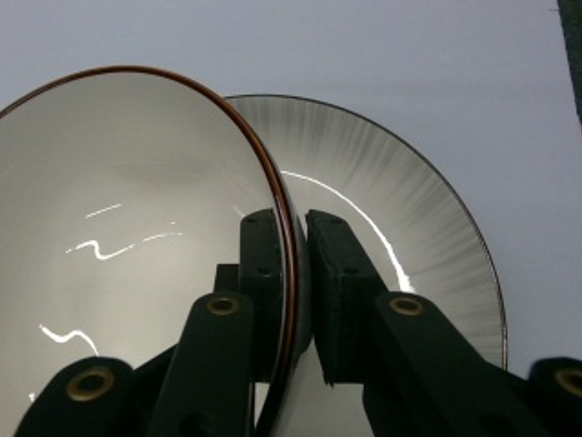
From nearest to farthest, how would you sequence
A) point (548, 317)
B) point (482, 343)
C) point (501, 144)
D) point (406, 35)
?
point (482, 343) → point (548, 317) → point (501, 144) → point (406, 35)

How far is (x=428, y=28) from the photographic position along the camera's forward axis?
21.6 centimetres

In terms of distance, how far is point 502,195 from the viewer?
176mm

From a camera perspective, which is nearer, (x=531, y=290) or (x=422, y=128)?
(x=531, y=290)

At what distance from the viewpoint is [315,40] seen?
0.22m

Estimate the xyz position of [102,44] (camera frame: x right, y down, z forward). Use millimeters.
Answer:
(-120, -111, 242)

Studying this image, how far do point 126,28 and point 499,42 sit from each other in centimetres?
21.6

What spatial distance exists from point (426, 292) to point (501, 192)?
60 mm

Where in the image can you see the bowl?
(97, 246)

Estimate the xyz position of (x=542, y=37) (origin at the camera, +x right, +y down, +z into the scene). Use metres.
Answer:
(0.124, -0.090, 0.206)

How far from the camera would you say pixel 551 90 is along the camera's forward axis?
0.636ft

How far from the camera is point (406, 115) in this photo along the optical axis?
19.6 cm

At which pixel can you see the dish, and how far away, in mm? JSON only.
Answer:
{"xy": [406, 182], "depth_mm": 158}

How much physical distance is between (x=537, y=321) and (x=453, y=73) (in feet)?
0.40

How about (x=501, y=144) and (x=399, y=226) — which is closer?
(x=399, y=226)

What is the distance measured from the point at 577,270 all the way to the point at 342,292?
0.437 feet

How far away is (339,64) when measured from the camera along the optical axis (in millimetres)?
213

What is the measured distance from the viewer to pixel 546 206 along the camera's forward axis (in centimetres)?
17.2

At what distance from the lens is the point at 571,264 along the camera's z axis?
0.530 ft
